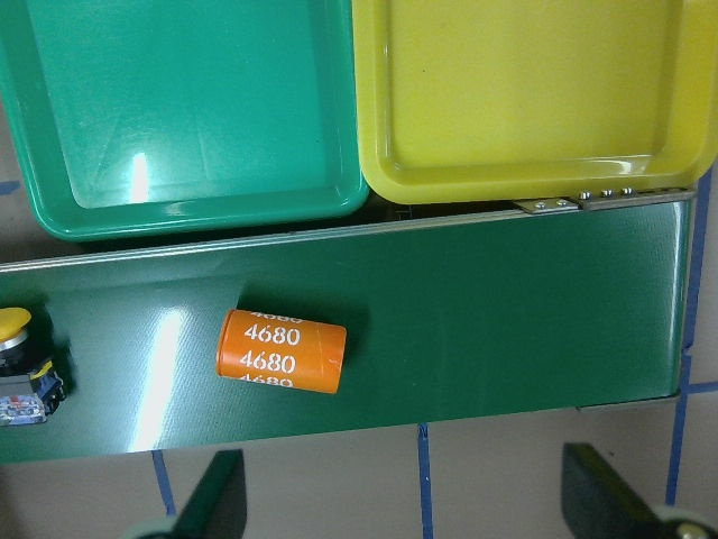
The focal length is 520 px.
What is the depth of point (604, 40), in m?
0.38
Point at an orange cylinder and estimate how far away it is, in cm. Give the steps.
Position in the image: (265, 348)
Endpoints: (219, 341), (343, 361)
Apparent size = sqrt((343 - 219)^2 + (361 - 341)^2) = 126 px
Actual size: about 8.1 cm
Depth = focal length * actual size / apparent size = 520 * 8.1 / 126 = 33.4 cm
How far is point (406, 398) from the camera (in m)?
0.39
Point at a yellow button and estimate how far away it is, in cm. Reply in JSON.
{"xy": [14, 317], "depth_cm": 34.8}
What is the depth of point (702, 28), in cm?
36.1
